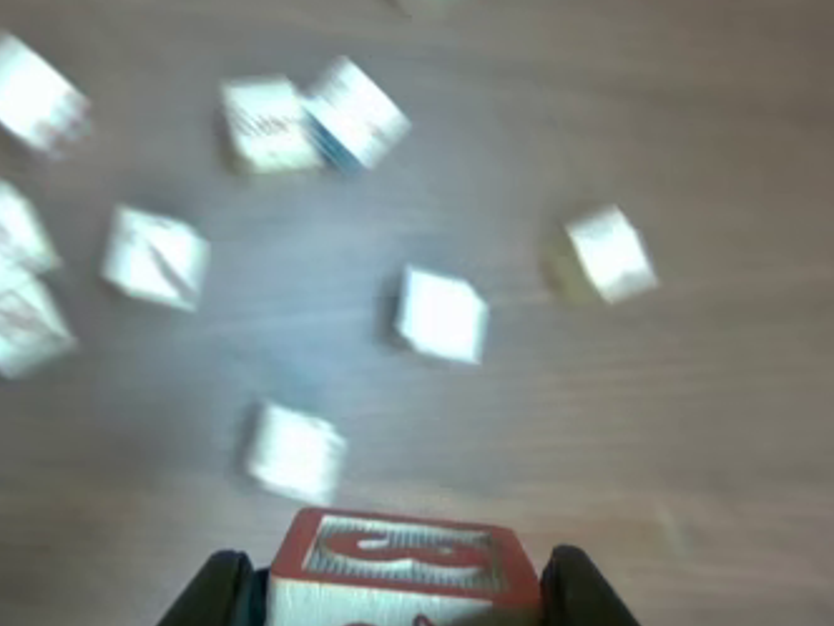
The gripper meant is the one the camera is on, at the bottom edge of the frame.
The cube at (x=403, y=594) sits 1.5 cm from the gripper's fingertips.
